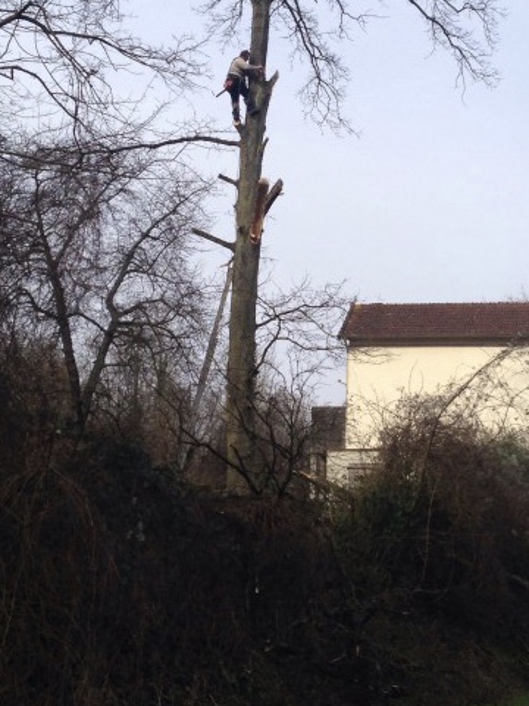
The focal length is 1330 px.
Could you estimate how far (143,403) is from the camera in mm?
15290

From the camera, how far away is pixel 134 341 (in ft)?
53.5

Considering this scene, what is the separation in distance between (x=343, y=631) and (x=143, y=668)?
12.2ft

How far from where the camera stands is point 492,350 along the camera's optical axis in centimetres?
4117

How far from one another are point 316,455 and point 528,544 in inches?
224

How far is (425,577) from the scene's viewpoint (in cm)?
1883

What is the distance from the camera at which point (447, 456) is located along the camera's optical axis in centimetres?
1888

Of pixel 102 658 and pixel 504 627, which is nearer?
pixel 102 658

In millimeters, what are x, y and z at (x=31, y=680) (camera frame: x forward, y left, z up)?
(11401, 1924, -2706)

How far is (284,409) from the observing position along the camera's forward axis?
1631cm

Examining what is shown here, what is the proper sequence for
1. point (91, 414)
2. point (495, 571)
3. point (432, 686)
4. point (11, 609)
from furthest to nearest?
point (495, 571) > point (432, 686) > point (91, 414) > point (11, 609)

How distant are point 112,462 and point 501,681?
25.8 feet

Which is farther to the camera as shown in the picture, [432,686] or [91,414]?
[432,686]

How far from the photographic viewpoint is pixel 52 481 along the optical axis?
461 inches

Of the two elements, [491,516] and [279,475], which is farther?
[491,516]

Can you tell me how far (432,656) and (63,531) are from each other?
7.37 meters

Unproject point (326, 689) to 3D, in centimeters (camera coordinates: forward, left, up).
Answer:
(1499, -70, -371)

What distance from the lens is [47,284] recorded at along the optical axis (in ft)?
43.7

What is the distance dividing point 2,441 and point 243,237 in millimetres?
7192

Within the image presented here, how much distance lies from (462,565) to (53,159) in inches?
431

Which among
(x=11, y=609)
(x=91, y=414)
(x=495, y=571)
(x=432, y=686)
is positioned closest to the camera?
(x=11, y=609)

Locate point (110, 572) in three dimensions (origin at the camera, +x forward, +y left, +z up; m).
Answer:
(12.13, 1.36, -1.95)

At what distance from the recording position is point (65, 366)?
1349 cm
